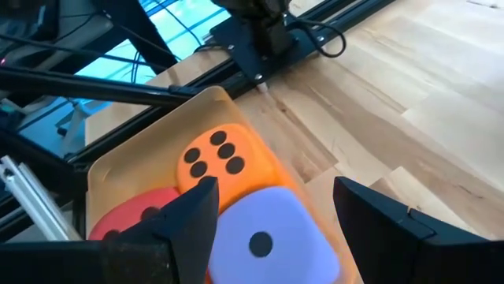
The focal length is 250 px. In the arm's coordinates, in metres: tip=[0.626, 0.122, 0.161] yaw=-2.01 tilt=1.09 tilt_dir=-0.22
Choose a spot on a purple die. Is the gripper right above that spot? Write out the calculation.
Purple die: pixel (272, 237)
Where the gripper would land: (318, 236)
Gap right in the image ≈ -0.029 m
Gap up in the image ≈ 0.002 m
Image right, in the arm's axes = (cos(yaw), sin(yaw)) = (cos(-2.01), sin(-2.01)) = (-0.425, -0.905)
Image up, in the arm's axes = (-sin(yaw), cos(yaw)) = (0.905, -0.425)
Move = gap right * image right + gap up * image up = -0.029 * (-0.425, -0.905) + 0.002 * (0.905, -0.425) = (0.014, 0.025) m
Goal = tip + move = (0.626, 0.122) + (0.014, 0.025) = (0.640, 0.147) m
Distance to move = sqrt(0.014^2 + 0.025^2) = 0.029 m
Lined up (within 0.02 m)? 0.029 >= 0.02, so no
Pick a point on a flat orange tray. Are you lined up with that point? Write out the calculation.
Flat orange tray: pixel (119, 169)
Where the gripper would land: (318, 236)
Gap right in the image ≈ -0.236 m
Gap up in the image ≈ 0.118 m
Image right, in the arm's axes = (cos(yaw), sin(yaw)) = (cos(-2.01), sin(-2.01)) = (-0.425, -0.905)
Image up, in the arm's axes = (-sin(yaw), cos(yaw)) = (0.905, -0.425)
Move = gap right * image right + gap up * image up = -0.236 * (-0.425, -0.905) + 0.118 * (0.905, -0.425) = (0.207, 0.163) m
Goal = tip + move = (0.626, 0.122) + (0.207, 0.163) = (0.833, 0.285) m
Distance to move = sqrt(0.207^2 + 0.163^2) = 0.263 m
Lined up (within 0.02 m)? 0.263 >= 0.02, so no
